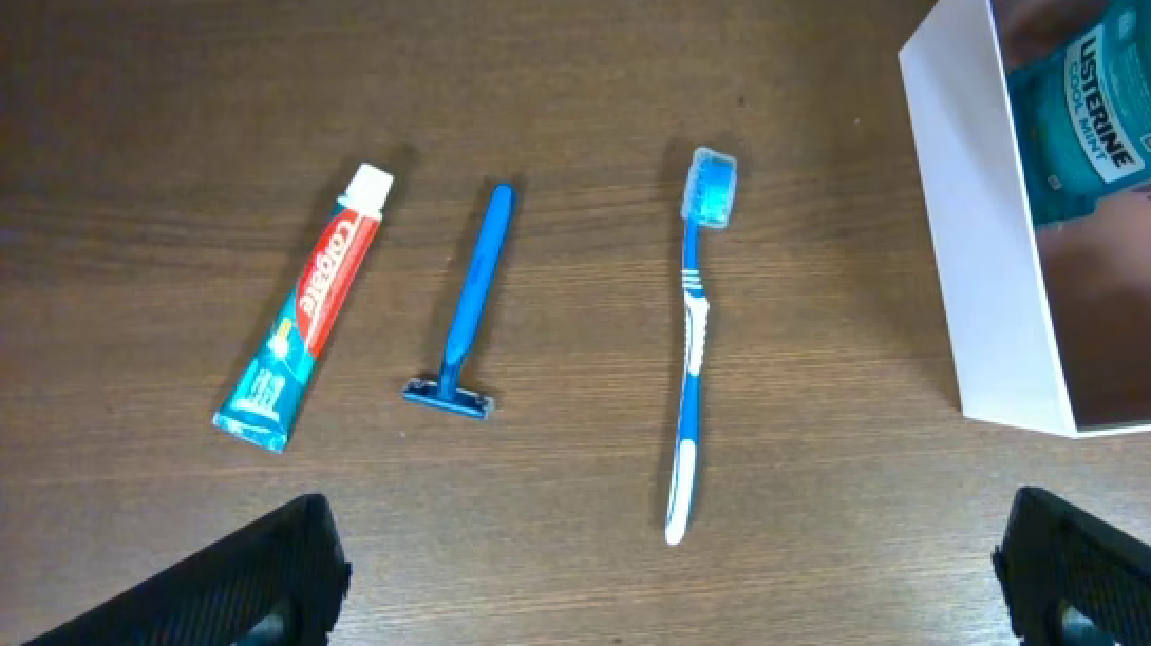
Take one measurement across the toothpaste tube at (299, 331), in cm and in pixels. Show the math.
Actual size ≈ 14.3 cm
Endpoints: (245, 440), (381, 168)
Apparent size = √((381 − 245)² + (440 − 168)²) = 304 px
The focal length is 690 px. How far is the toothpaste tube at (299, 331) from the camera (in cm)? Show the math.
Depth = focal length × actual size ÷ apparent size = 690 × 14.3 ÷ 304 = 32.5 cm
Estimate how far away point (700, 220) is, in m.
0.334
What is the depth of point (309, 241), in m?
0.343
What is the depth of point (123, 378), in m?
0.334
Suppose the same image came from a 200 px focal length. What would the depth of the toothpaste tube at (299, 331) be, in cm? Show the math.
Depth = focal length × actual size ÷ apparent size = 200 × 14.3 ÷ 304 = 9.4 cm
